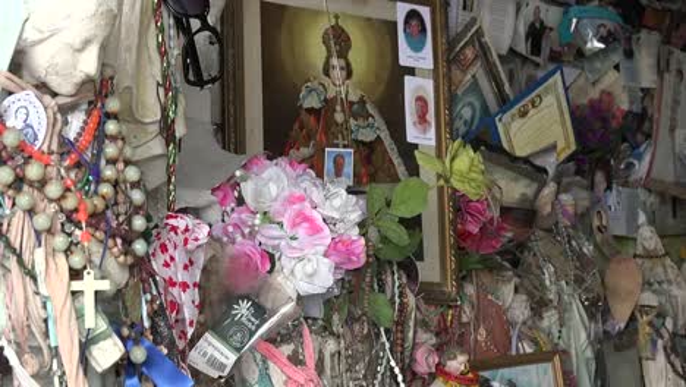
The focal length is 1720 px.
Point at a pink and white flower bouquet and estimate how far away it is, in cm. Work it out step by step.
Position in the image: (289, 225)
Opposite edges: (213, 189), (364, 260)
Size in the image = √((364 - 213)² + (260 - 189)²) = 167 px
Actual size ≈ 24.6 cm
Distance = focal length · actual size / size in the image = 1720 · 24.6 / 167 = 253.4 cm
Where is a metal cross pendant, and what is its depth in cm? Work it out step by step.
Position in the image: (90, 295)
Opposite edges: (88, 329), (90, 270)
Size in the image = √((90 - 88)² + (329 - 270)²) = 59 px
Actual size ≈ 7.1 cm
Distance = focal length · actual size / size in the image = 1720 · 7.1 / 59 = 207.0 cm
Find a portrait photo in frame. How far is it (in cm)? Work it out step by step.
Position in the image: (474, 82)
Opposite edges: (471, 138), (475, 19)
Size in the image = √((475 - 471)² + (138 - 19)²) = 119 px
Actual size ≈ 23.3 cm
Distance = focal length · actual size / size in the image = 1720 · 23.3 / 119 = 336.8 cm
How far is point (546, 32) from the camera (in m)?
3.649
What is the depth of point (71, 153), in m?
2.117
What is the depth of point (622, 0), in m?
3.888
